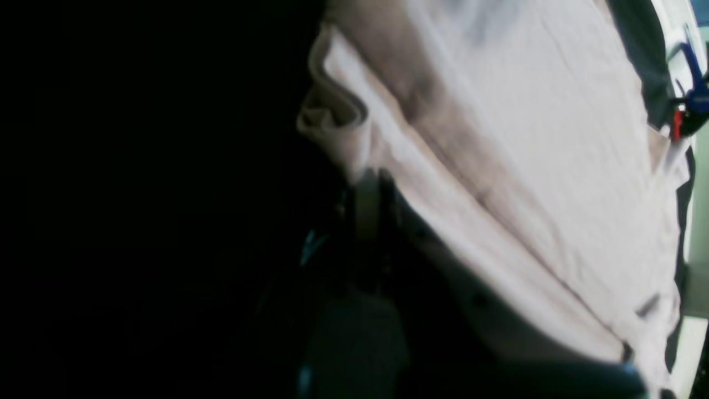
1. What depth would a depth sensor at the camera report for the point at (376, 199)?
104 mm
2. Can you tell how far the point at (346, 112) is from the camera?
117 mm
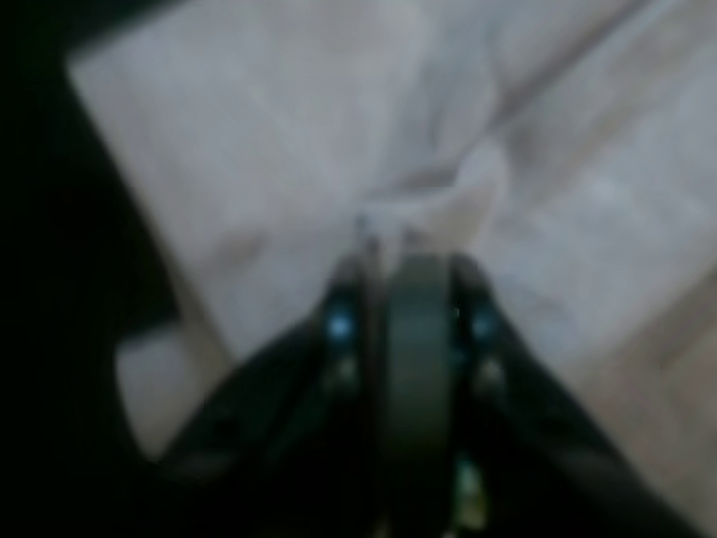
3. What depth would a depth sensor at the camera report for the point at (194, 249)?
167 mm
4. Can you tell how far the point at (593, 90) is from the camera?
151 mm
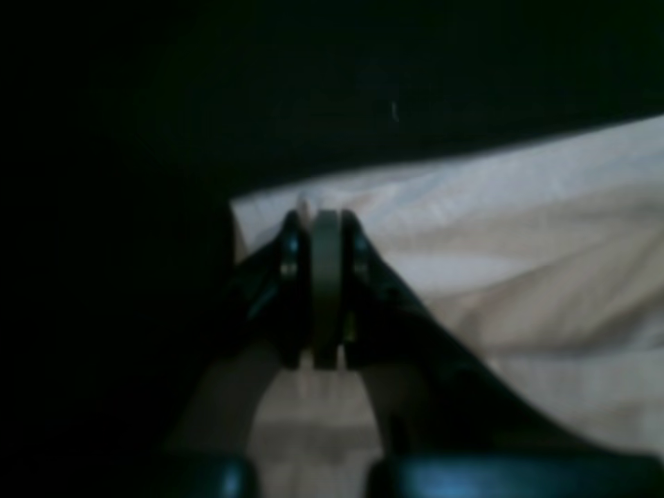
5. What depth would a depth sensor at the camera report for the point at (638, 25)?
176 mm
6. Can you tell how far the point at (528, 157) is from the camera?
179 mm
